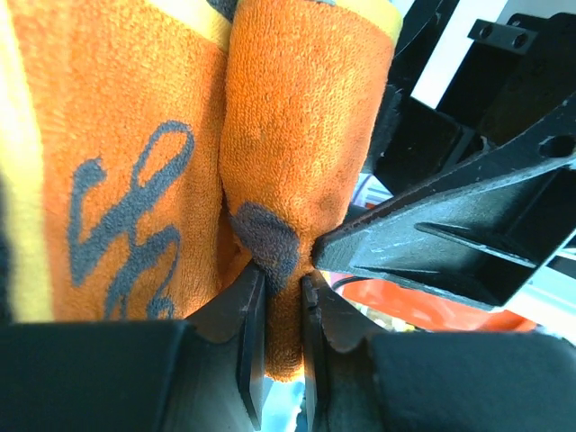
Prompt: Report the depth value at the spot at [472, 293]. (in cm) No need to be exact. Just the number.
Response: 14

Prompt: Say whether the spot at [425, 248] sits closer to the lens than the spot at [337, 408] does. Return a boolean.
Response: false

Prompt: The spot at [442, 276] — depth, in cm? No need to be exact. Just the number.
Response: 14

